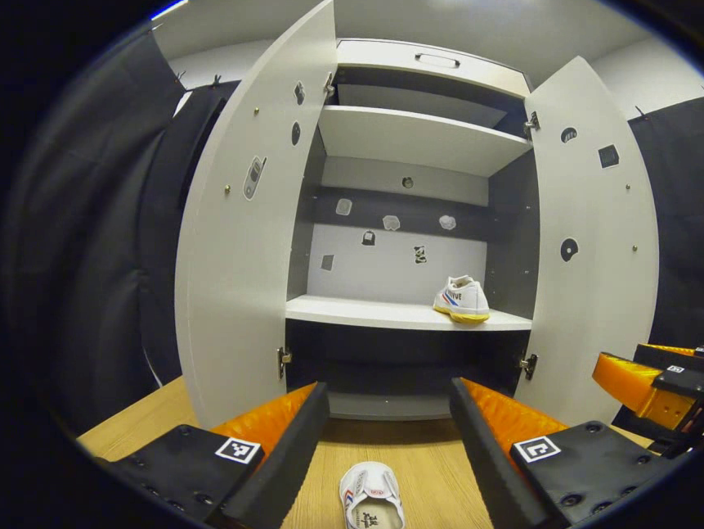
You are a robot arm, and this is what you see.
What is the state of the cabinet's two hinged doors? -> Both open
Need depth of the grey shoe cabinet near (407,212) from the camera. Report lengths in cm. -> 70.1
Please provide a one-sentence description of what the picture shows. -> A wide-angle view shows a pale cabinet with its doors open, a white shoe on one of its shelves, another white shoe in the foreground near a wooden surface, and black and orange gripper fingers extending into view.
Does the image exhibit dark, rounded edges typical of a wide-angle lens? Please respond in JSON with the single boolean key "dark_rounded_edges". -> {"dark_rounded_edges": true}
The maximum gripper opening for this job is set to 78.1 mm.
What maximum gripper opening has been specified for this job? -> 78.1 mm
